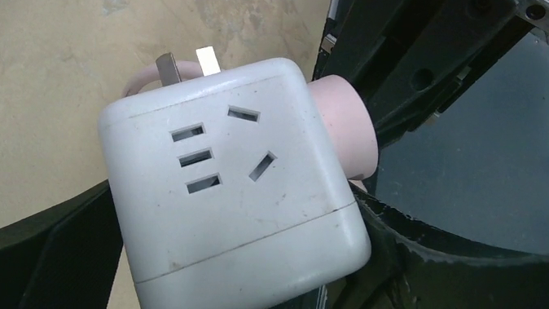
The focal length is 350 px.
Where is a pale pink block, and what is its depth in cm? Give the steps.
Position in the image: (344, 111)
Endpoints: (328, 76), (370, 176)
Span in the image = sqrt((370 - 328)^2 + (176 - 76)^2) = 108 px
Actual span ≈ 3.7 cm
Distance from the camera = focal length * actual span / span in the image = 350 * 3.7 / 108 = 12.0 cm
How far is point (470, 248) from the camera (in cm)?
7.4
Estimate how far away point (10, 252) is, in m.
0.070
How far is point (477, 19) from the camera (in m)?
0.126
